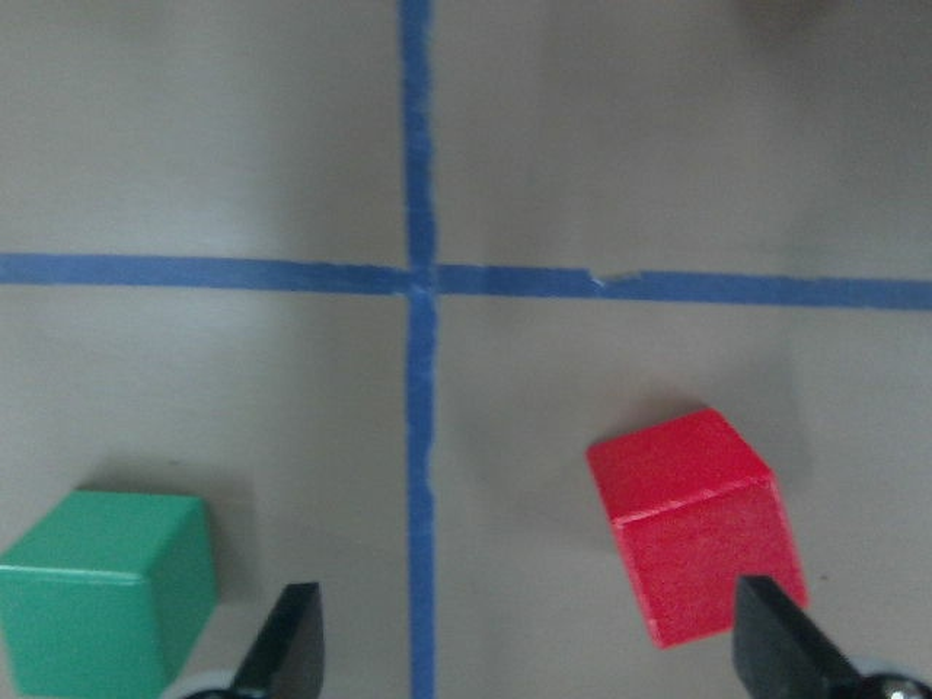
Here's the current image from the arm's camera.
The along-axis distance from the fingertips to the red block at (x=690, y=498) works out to 0.037m.
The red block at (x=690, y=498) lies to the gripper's right.
